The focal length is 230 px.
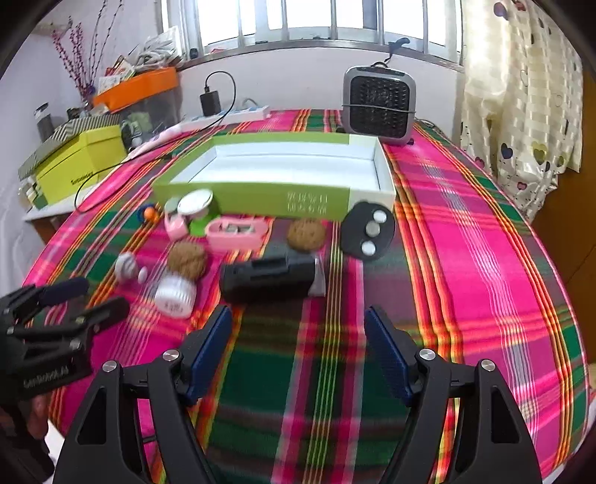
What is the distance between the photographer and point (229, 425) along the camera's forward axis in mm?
91

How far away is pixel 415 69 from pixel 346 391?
2.526 feet

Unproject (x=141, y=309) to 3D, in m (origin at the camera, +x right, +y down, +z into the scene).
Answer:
(-0.119, 0.046, 0.143)

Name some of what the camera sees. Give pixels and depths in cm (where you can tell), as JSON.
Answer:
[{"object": "small grey heater", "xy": [377, 106], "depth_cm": 28.8}, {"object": "black round disc", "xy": [368, 230], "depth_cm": 15.7}, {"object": "curtain", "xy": [521, 93]}, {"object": "white ribbed cap", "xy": [175, 293], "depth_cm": 12.5}]

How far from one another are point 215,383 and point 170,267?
0.086m

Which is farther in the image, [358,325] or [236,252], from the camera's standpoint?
[236,252]

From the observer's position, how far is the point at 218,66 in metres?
0.514

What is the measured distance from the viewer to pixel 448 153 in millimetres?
330

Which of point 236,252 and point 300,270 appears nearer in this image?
point 300,270

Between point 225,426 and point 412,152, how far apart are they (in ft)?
1.346

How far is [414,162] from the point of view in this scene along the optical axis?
0.943 feet

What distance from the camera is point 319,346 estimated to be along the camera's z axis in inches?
4.85

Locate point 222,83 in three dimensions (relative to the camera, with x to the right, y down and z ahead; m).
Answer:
(-0.234, -0.527, 0.558)

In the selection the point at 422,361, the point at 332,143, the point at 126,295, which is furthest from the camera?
the point at 332,143

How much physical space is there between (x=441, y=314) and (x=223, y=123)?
1.901 feet

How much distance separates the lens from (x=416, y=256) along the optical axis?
0.166m

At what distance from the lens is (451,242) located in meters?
0.174

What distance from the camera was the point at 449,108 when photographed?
504 mm
